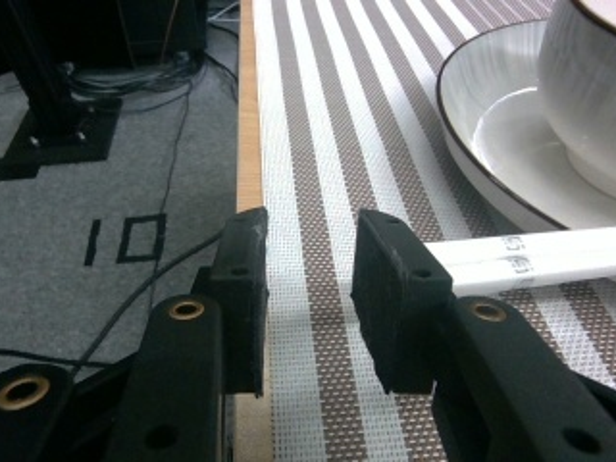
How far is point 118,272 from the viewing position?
920 mm

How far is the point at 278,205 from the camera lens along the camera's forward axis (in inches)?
7.09

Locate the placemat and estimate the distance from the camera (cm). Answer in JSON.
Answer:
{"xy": [316, 145], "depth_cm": 20.8}

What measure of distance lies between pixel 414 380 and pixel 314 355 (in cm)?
6.0

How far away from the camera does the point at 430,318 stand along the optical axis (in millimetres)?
75

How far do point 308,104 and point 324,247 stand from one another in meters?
0.099

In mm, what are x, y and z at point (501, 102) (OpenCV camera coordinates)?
(96, -64, 217)

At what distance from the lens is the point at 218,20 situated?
1750 millimetres

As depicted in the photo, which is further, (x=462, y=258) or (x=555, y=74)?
(x=555, y=74)

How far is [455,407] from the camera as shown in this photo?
0.220 feet

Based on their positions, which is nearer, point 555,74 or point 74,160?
point 555,74

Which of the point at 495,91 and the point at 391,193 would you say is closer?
the point at 391,193

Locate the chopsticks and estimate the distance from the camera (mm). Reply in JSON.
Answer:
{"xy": [557, 255], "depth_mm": 121}

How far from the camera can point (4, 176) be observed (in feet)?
3.655

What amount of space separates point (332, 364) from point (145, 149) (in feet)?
3.941

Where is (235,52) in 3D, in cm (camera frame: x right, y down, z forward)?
(-27.6, -67.7, 156.9)

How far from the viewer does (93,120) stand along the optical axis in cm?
126.7

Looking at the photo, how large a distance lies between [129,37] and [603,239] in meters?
1.460

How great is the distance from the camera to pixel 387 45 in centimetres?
27.7
